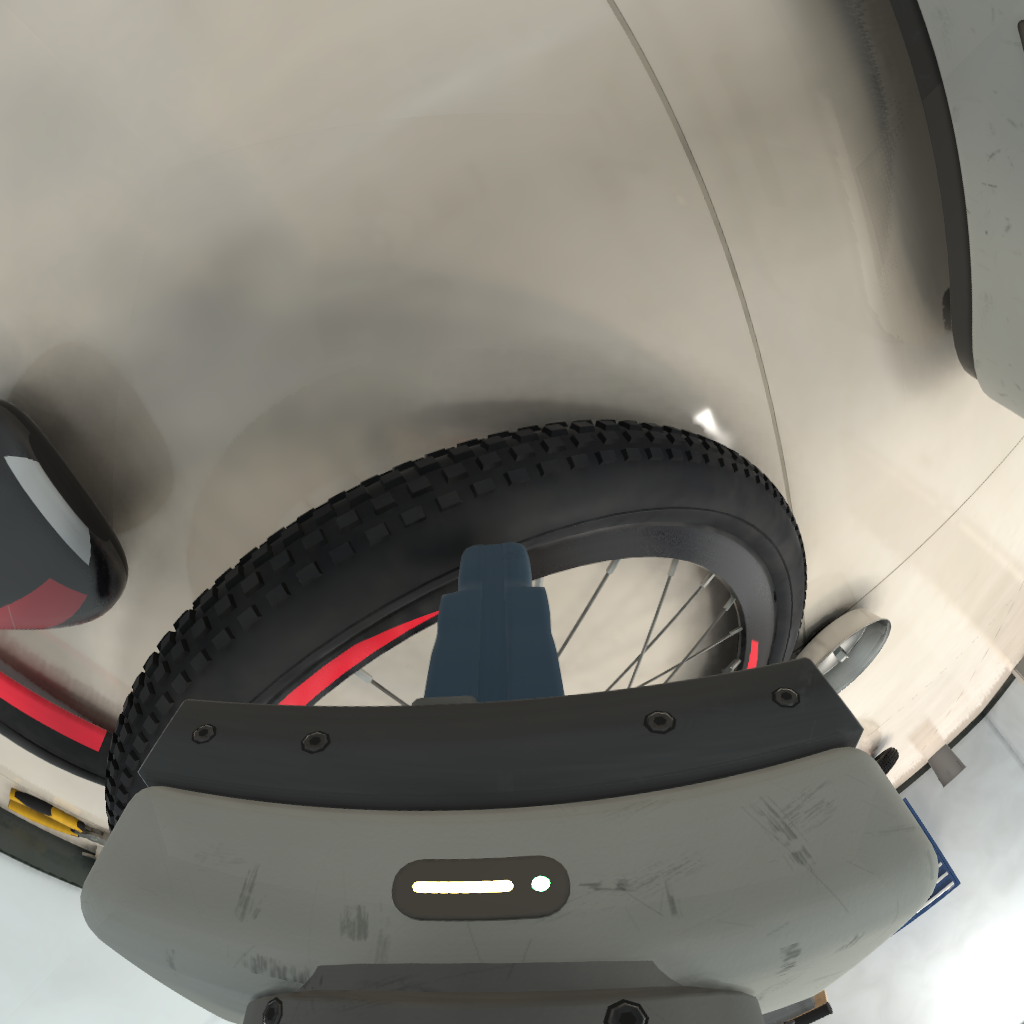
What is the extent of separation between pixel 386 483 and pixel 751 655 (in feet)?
1.11

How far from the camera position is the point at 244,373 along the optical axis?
197mm

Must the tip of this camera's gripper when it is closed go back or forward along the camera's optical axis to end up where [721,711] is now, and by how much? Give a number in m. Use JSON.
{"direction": "back", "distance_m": 0.096}

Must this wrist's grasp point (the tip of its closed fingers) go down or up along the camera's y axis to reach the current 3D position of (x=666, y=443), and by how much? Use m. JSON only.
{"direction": "up", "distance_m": 0.048}

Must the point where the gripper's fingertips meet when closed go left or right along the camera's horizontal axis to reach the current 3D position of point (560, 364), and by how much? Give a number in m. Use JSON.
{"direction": "right", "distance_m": 0.028}

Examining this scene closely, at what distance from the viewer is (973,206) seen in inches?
6.36

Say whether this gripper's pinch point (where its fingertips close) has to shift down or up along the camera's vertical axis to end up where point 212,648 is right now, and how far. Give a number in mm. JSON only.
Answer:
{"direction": "down", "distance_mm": 26}

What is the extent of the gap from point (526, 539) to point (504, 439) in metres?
0.04

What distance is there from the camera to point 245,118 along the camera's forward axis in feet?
0.45

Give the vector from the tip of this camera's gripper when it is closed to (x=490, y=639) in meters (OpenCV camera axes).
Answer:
(0.000, 0.010, -0.051)

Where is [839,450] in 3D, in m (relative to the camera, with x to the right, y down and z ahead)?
(0.246, -0.046, 0.326)

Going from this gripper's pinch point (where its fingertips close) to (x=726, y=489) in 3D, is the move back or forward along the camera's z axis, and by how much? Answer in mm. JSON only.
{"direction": "forward", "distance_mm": 65}

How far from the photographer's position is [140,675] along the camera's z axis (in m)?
0.15

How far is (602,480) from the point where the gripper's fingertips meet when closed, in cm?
5.6

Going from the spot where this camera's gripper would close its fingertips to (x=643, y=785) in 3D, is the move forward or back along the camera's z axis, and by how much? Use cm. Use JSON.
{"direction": "back", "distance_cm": 10.6}

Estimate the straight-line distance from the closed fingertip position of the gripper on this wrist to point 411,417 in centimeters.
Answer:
10.3

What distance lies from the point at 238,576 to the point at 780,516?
275mm

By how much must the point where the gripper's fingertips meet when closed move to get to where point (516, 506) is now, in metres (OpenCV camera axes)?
(0.006, -0.021, 0.011)

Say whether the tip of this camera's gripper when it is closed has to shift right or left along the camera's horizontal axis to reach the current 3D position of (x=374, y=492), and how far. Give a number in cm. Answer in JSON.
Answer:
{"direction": "left", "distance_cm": 4.2}

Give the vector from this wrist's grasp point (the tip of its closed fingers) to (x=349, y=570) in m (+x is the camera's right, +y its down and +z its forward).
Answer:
(-0.046, -0.001, -0.008)
